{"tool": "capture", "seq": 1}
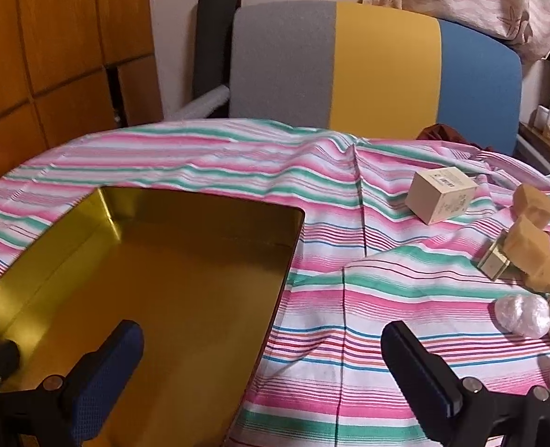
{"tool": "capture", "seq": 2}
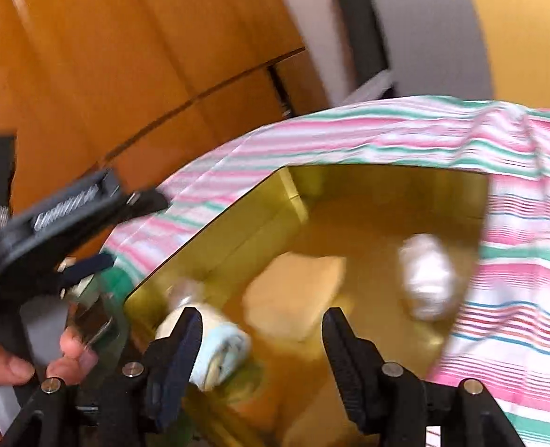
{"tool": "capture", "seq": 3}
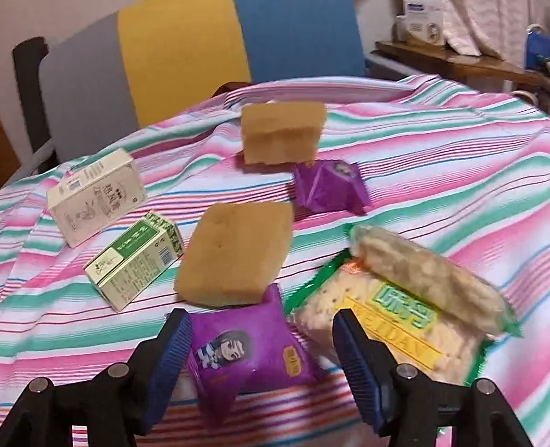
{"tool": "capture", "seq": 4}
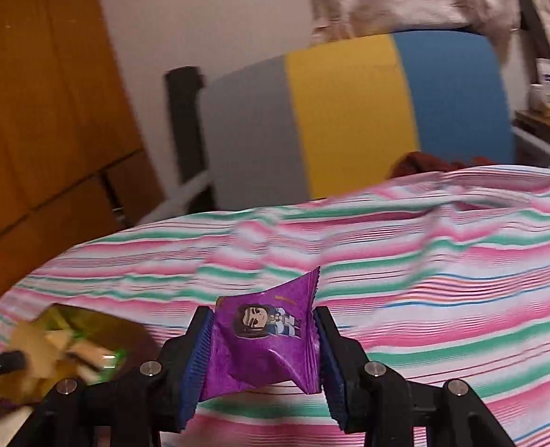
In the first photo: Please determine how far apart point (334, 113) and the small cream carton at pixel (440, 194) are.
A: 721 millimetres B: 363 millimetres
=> A
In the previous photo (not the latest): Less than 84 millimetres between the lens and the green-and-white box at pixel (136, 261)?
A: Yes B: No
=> B
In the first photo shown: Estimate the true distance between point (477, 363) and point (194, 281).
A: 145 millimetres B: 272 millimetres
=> B
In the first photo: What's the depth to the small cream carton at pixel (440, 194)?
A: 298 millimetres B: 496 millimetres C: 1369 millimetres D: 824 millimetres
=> A
